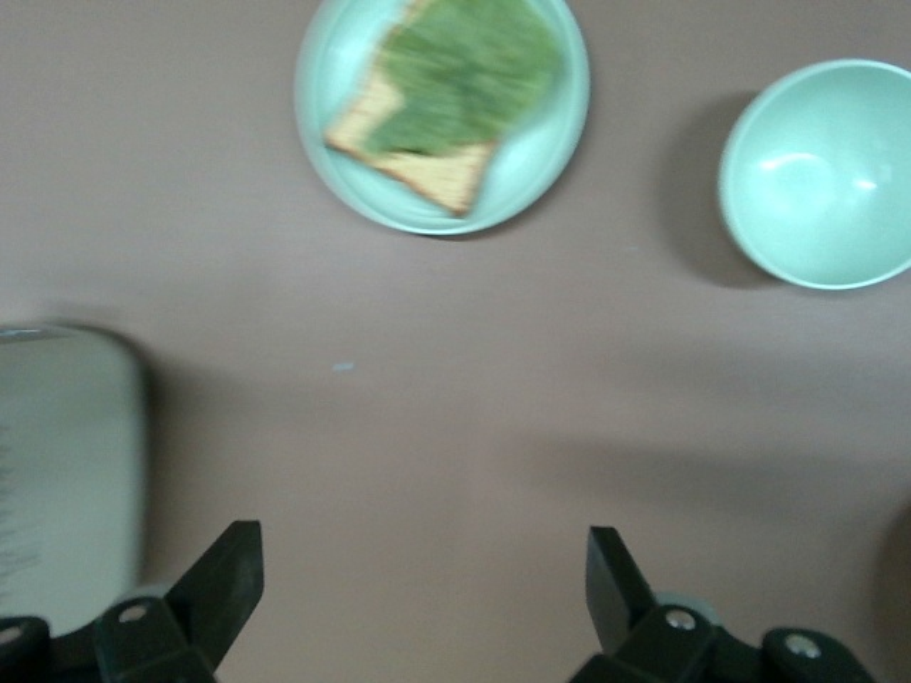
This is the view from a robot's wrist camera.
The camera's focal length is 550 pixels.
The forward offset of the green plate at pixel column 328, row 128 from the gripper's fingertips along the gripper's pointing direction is 25.6 cm.
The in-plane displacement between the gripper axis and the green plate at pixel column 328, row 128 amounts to 8.7 cm to the left and 20.1 cm up.
